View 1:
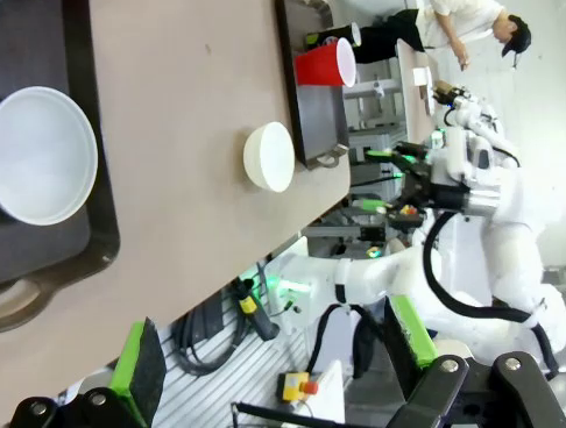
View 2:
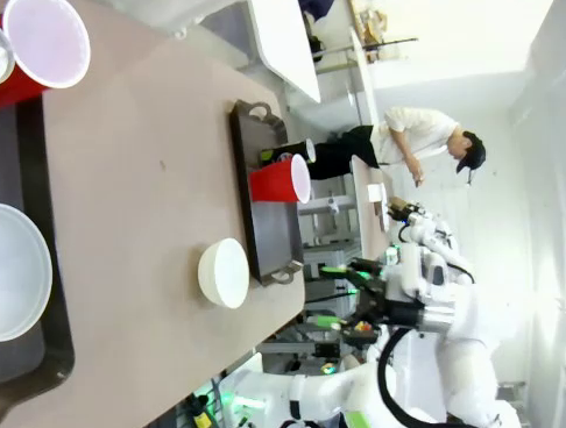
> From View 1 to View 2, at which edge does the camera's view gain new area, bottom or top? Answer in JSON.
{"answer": "top"}
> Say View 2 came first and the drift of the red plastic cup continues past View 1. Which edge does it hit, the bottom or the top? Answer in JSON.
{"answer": "the top"}
